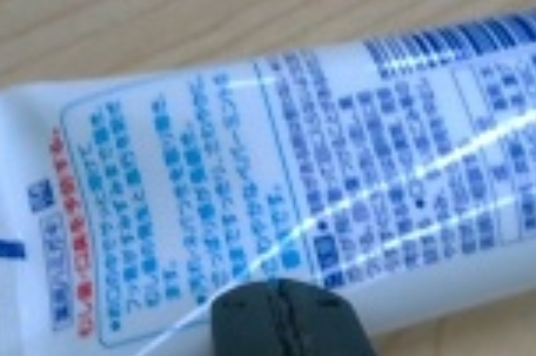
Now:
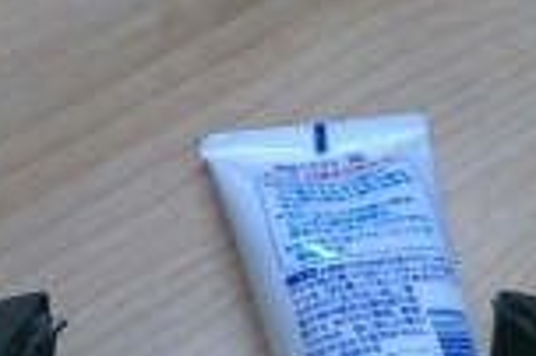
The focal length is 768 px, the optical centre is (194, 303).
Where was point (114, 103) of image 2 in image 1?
out of view
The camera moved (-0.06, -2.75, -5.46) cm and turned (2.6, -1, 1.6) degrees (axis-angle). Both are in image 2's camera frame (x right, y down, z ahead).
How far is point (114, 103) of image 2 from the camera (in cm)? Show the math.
In image 1: out of view, so can't triangulate
Depth ~ 21.8 cm
